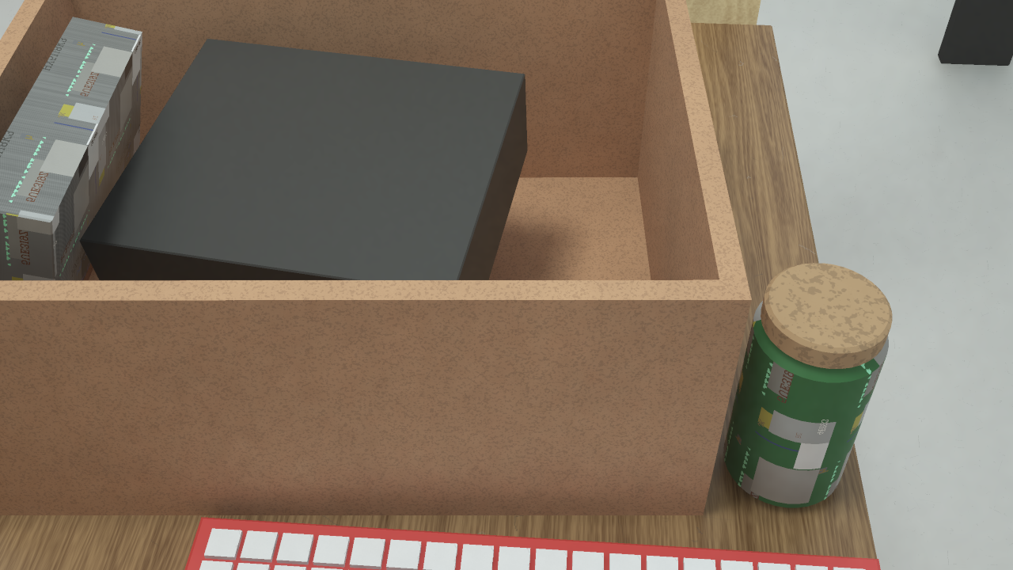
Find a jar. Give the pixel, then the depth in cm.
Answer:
[806, 383], 51.7 cm

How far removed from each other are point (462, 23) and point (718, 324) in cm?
31.4

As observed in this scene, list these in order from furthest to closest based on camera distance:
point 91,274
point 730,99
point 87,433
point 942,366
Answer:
point 942,366, point 730,99, point 91,274, point 87,433

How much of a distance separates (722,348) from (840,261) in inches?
61.32

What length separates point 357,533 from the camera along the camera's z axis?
0.568 m

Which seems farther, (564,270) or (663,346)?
(564,270)

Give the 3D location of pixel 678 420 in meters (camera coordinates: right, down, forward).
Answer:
(0.085, 0.067, 0.532)

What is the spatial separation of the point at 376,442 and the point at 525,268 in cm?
21.6

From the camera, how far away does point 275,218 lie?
0.566 metres

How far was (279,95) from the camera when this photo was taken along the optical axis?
631 millimetres

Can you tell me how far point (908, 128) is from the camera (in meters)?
2.245

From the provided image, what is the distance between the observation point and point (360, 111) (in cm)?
61.9

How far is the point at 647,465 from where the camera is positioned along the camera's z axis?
0.559m

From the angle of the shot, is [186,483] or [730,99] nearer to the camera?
[186,483]

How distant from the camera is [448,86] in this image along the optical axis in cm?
63.0

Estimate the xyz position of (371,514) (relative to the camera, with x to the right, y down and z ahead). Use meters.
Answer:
(-0.074, 0.126, 0.592)

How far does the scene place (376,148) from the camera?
0.598 meters

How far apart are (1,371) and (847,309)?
0.404 metres
